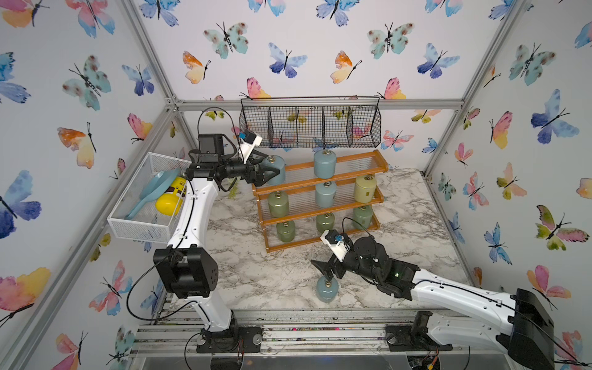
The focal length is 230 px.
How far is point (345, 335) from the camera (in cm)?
76.9
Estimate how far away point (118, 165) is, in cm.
71.9
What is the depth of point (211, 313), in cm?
57.0
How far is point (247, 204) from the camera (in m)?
1.110
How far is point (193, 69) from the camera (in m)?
0.864
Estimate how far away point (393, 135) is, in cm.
109.9
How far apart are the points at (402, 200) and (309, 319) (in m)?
0.692
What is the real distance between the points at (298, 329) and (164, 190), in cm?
61.9
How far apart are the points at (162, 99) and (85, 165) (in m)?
0.415
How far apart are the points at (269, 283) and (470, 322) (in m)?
0.617
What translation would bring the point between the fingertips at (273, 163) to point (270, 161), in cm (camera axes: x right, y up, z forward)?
-0.7, 0.7, -0.5
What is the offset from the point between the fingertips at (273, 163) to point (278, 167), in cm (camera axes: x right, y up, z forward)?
2.0, -1.4, -0.8
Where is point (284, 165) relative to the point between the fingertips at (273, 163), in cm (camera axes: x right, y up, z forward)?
3.7, -0.6, -0.3
